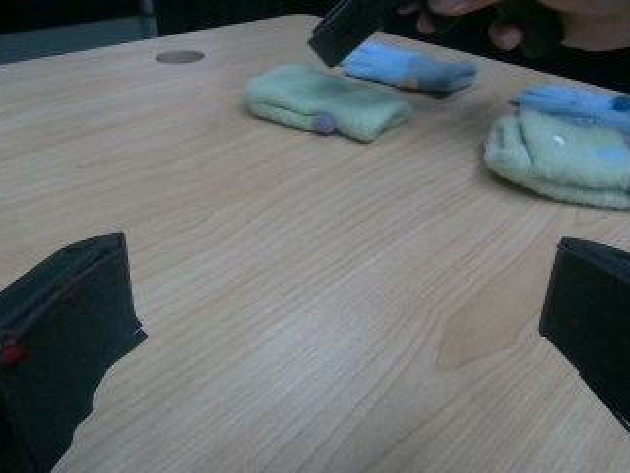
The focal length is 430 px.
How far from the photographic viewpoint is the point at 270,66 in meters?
0.419

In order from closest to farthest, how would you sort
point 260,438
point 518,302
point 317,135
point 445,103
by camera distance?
point 260,438 → point 518,302 → point 317,135 → point 445,103

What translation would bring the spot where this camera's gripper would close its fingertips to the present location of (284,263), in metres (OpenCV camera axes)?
(-0.019, 0.004, 0.078)

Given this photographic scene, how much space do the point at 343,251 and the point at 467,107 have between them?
0.215 metres

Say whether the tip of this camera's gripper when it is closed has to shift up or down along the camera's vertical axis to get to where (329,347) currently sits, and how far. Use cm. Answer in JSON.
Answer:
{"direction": "down", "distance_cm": 3.3}

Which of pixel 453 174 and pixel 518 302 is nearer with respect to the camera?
pixel 518 302

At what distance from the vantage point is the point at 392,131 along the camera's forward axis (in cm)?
30.7

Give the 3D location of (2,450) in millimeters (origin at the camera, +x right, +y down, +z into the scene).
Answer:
(-45, 31, 59)

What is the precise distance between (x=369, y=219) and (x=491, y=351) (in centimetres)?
8.8

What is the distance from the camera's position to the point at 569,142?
9.86 inches

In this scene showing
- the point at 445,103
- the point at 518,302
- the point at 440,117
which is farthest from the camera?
the point at 445,103

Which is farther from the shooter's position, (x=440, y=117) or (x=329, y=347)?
(x=440, y=117)

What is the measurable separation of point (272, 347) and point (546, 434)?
9.2cm

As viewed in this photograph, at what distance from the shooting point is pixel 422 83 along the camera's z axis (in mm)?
364

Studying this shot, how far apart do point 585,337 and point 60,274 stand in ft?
0.311

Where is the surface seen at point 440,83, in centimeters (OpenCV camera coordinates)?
(10.3, -12.6, 35.7)

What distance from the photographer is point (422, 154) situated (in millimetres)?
280

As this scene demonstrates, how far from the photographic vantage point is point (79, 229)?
205mm

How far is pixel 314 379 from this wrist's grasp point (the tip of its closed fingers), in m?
0.053

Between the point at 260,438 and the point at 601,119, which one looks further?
the point at 601,119

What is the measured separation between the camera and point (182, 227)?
0.686 feet

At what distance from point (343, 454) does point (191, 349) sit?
0.209 feet

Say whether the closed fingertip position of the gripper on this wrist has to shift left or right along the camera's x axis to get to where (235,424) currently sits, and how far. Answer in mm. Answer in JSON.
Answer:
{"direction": "left", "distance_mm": 30}

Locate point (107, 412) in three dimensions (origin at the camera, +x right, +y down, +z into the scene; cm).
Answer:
(-6.6, 5.6, 13.2)

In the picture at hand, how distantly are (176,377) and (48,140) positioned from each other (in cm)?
21.8

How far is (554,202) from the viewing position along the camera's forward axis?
24.3cm

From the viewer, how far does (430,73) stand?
0.369 meters
